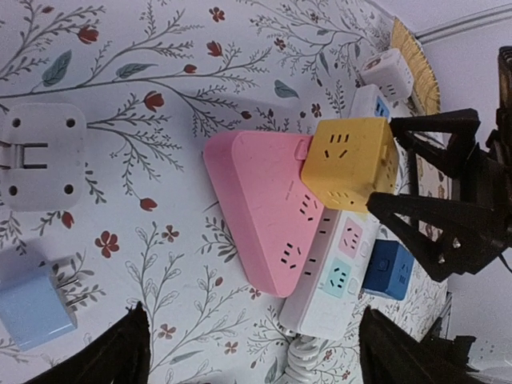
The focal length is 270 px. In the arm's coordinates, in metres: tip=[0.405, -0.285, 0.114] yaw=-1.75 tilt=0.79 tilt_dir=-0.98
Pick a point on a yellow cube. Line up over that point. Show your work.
Yellow cube: pixel (350, 163)
Where the gripper would land: (165, 270)
Gap right in the image ≈ 0.104 m
Gap up in the image ≈ 0.075 m
Image right, in the arm's axes = (cos(yaw), sin(yaw)) = (cos(-1.75), sin(-1.75)) = (-0.178, -0.984)
Image up, in the arm's axes = (-sin(yaw), cos(yaw)) = (0.984, -0.178)
Move = gap right · image right + gap up · image up = 0.104 · (-0.178, -0.984) + 0.075 · (0.984, -0.178) = (0.055, -0.116) m
New position = tip + move = (0.405, -0.285) + (0.055, -0.116) = (0.460, -0.401) m
Length of the move = √(0.055² + (-0.116)²) = 0.128 m
Lined up before moving (within 0.02 m)? 0.128 ≥ 0.02, so no
